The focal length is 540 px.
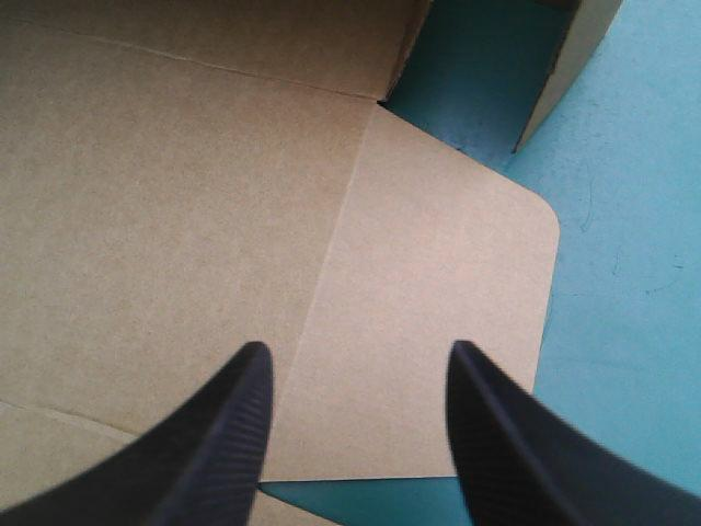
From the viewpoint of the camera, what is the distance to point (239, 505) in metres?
0.095

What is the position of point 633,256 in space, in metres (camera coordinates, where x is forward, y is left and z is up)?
(0.244, -0.127, -0.009)

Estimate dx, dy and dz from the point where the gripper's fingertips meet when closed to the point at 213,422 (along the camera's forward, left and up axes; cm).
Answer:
(-3.7, 2.3, 0.3)

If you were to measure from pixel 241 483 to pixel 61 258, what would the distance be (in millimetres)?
192

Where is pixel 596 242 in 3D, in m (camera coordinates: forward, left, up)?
(0.247, -0.112, -0.002)

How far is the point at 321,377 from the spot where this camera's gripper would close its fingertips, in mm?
111

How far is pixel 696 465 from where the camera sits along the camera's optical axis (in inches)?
8.45

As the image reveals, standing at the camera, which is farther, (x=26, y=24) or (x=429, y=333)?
(x=26, y=24)

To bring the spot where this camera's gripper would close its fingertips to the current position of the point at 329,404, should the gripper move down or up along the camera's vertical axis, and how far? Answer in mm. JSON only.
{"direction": "down", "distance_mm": 37}

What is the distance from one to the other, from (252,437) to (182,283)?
153 mm

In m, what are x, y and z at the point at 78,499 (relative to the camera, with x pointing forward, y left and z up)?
(0.064, 0.032, -0.031)

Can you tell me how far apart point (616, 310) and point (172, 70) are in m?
0.242

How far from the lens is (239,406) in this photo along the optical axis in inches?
3.65

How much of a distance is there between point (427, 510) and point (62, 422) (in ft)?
0.496

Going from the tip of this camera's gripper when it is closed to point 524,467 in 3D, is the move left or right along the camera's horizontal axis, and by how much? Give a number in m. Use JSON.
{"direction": "right", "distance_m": 0.022}

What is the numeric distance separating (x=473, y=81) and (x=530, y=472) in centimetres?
23.7

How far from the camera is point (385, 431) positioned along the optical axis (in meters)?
0.221

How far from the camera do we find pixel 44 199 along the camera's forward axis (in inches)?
10.14

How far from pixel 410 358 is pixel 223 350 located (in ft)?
0.262

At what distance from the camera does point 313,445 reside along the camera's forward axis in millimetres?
220

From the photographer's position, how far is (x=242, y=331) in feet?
0.774

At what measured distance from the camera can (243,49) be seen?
0.935 feet

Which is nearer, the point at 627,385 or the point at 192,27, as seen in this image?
the point at 627,385

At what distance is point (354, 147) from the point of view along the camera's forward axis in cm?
26.5

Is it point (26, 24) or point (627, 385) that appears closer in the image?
point (627, 385)
